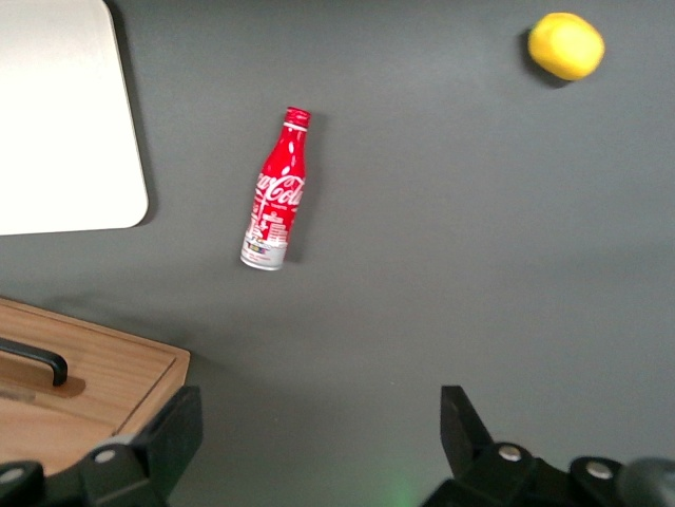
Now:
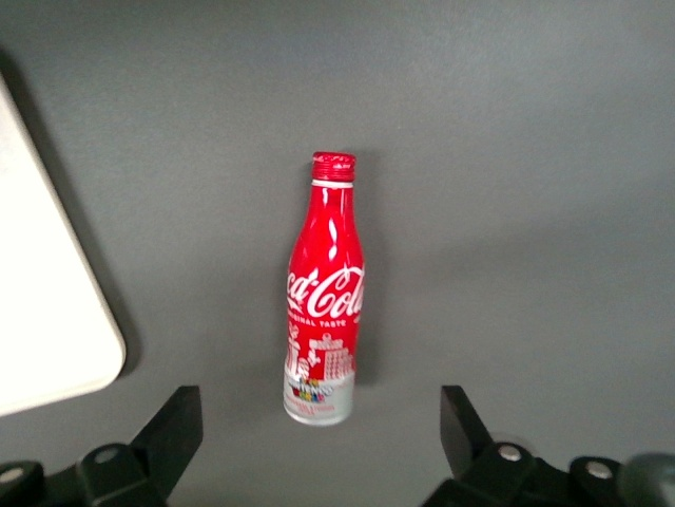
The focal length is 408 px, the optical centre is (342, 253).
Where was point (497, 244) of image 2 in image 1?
[388, 188]
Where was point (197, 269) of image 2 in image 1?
[204, 164]
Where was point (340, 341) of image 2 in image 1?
[281, 219]
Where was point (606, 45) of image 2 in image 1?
[468, 83]
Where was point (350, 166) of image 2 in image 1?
[307, 118]
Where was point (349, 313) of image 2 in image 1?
[289, 203]
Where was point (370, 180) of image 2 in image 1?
[319, 132]
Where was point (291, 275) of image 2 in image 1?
[261, 174]
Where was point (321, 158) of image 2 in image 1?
[290, 110]
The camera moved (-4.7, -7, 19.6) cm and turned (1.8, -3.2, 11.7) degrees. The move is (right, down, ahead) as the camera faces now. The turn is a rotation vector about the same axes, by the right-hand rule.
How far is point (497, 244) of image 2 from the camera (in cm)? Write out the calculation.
Same point in image 1: (388, 188)
Lens distortion: small
Corrected for the turn = (388, 188) rotated by (-1.8, 3.2, -11.7) degrees = (398, 190)
Parallax in x = 398 - 497 = -99 px
Pixels from centre = 398 - 342 = 56 px
Depth = (focal length * move right - pixels from centre * move ahead) / parallax = (408 * (-4.7) - 56 * 19.6) / (-99) = (-1917.6 - 1097.6) / (-99) = -3015.2 / (-99) = 30.5 cm
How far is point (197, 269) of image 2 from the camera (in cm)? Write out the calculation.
Same point in image 1: (204, 164)
Lens distortion: small
Corrected for the turn = (204, 164) rotated by (-1.8, 3.2, -11.7) degrees = (216, 206)
Parallax in y = 206 - 269 = -63 px
Pixels from centre = 206 - 253 = -47 px
Depth = (focal length * move down - pixels from centre * move ahead) / parallax = (408 * (-7) - (-47) * 19.6) / (-63) = (-2856 - (-921.2)) / (-63) = -1934.8 / (-63) = 30.7 cm
